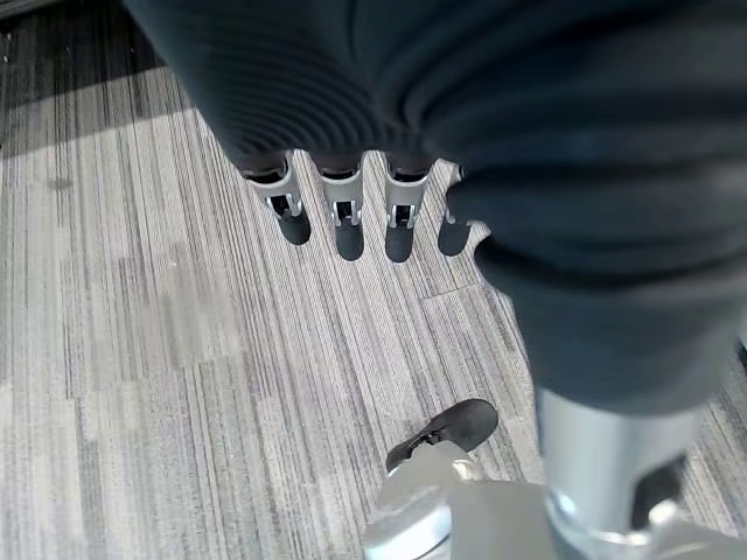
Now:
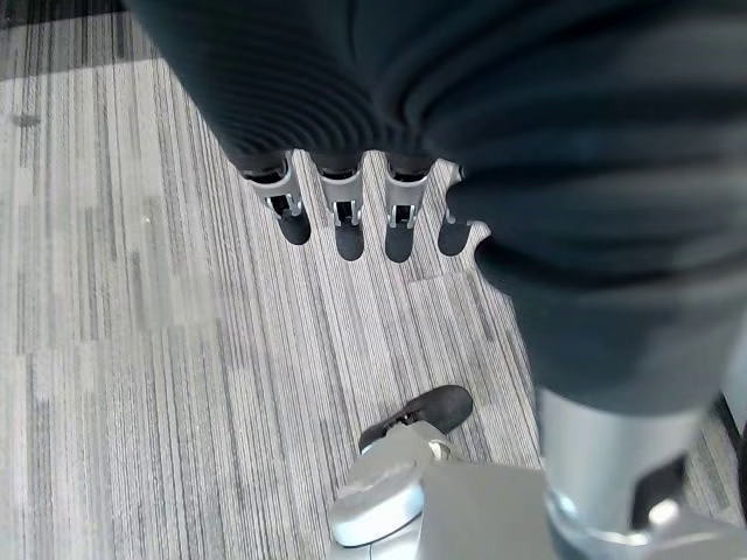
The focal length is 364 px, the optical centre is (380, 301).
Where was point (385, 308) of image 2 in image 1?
[402, 327]
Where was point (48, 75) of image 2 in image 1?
[76, 140]
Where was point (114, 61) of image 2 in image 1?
[134, 120]
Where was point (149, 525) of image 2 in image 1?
[194, 552]
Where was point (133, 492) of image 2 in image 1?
[177, 522]
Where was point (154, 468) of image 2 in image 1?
[195, 498]
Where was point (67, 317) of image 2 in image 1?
[108, 361]
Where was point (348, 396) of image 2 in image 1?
[372, 416]
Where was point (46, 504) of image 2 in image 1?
[99, 538]
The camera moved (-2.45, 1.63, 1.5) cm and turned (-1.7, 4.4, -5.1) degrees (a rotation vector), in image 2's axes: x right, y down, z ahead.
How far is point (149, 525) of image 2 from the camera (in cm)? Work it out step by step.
Match in image 1: (194, 552)
Lens distortion: small
Without the rotation = (194, 552) rotated by (1.7, -4.4, 5.1) degrees = (139, 528)
Parallax in x = 139 - 149 = -10 px
Pixels from centre = 139 - 380 = -241 px
Depth = (focal length * move right - pixels from centre * move ahead) / parallax = (364 * (-2.45) - (-241) * 1.5) / (-10) = (-891.8 - (-361.5)) / (-10) = -530.3 / (-10) = 53.0 cm
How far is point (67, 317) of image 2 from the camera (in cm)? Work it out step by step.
Match in image 1: (108, 361)
Lens distortion: small
Without the rotation = (108, 361) rotated by (1.7, -4.4, 5.1) degrees = (59, 326)
Parallax in y = 326 - 317 = 9 px, too small to triangulate
Depth by eye ~ 59.9 cm
